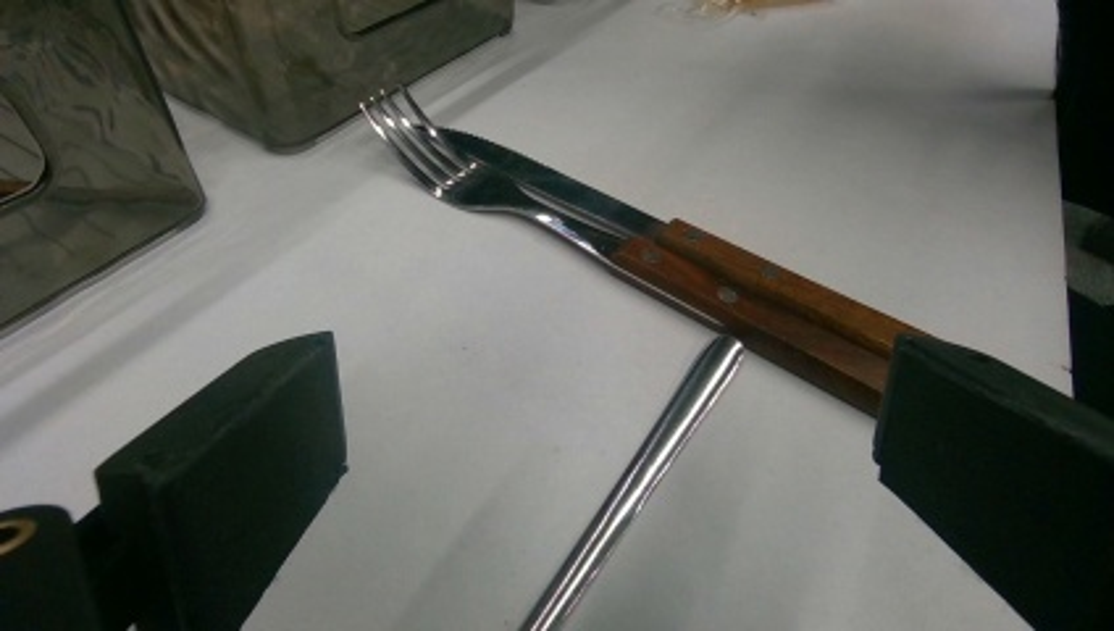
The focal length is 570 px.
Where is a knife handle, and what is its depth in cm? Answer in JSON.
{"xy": [821, 356], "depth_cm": 16.0}
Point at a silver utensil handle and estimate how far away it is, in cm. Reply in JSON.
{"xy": [710, 374], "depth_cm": 16.3}
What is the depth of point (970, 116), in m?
0.290
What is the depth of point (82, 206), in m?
0.148
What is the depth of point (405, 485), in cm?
13.3
